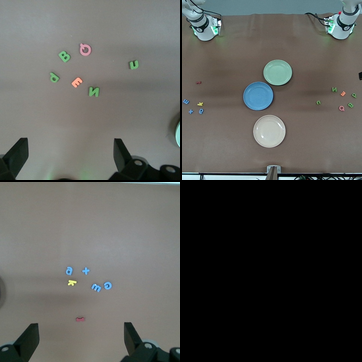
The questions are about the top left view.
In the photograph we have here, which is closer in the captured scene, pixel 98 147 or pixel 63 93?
pixel 63 93

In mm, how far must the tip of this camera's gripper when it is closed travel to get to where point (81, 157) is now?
472

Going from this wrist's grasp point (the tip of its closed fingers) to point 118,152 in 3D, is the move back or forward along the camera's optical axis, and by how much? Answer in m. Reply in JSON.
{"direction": "back", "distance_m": 0.029}

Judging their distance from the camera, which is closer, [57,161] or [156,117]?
[156,117]

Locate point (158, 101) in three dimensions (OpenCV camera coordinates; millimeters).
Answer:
(231, 37, 504)

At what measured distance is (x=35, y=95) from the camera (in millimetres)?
487

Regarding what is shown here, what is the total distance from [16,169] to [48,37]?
0.382 metres

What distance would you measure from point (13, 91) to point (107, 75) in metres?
0.322

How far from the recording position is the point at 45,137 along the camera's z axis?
0.547 meters

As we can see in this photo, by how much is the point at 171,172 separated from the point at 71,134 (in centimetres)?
48.1

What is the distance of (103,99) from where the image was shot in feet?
1.633

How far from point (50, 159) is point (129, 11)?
0.599 meters

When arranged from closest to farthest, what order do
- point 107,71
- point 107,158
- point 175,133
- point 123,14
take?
point 123,14, point 107,71, point 175,133, point 107,158

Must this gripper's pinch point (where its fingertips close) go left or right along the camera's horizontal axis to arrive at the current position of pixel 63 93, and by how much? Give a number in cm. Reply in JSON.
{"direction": "left", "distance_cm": 6.9}

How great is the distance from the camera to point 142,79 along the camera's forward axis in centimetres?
47.7

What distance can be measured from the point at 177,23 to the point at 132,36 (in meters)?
0.125

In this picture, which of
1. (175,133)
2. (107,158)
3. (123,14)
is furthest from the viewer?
(107,158)

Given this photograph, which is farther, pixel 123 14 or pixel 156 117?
pixel 156 117

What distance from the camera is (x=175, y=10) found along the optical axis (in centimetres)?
41.1

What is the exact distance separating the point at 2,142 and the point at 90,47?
502 millimetres

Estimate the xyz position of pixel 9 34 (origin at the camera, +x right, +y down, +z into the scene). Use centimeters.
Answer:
(-23.9, -16.5, 41.7)

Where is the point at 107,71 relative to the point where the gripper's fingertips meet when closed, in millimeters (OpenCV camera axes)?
(77, -121, 303)

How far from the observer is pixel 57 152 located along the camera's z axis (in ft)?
1.884

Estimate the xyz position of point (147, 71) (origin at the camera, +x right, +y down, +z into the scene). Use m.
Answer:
(0.178, -0.058, 0.468)

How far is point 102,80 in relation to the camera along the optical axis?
47.4 cm

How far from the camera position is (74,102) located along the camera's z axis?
49.9 cm

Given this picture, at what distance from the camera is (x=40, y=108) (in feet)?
1.655
